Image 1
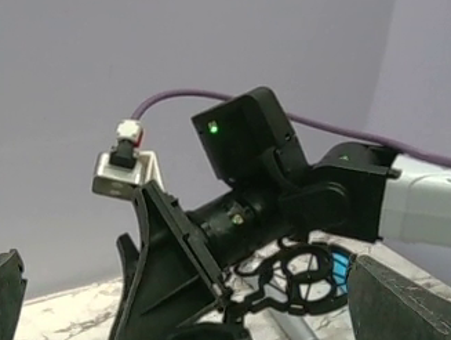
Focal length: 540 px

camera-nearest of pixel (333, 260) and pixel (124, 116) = Pixel (333, 260).
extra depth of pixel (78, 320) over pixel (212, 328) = 0.40 meters.
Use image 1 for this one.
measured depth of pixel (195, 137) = 0.84 meters.
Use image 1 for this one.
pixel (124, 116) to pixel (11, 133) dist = 0.16 meters.
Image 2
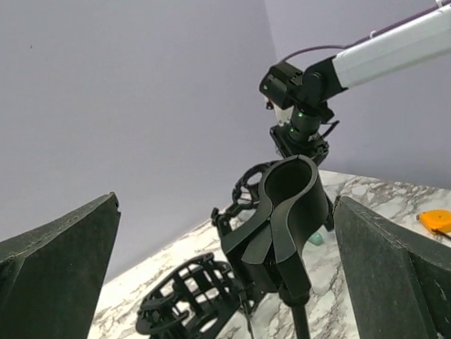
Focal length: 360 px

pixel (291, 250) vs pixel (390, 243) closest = Pixel (390, 243).
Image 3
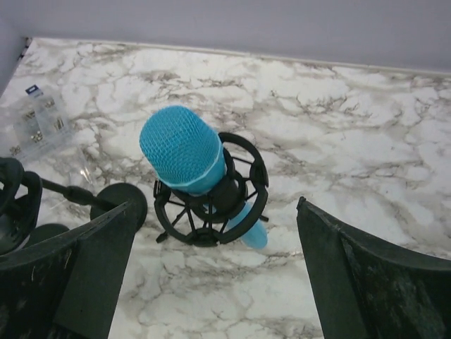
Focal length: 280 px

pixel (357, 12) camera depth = 0.47 meters.
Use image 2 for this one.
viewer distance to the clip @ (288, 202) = 0.24 meters.
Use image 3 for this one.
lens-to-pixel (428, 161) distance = 0.48 meters.
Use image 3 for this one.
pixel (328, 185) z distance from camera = 0.49 meters.
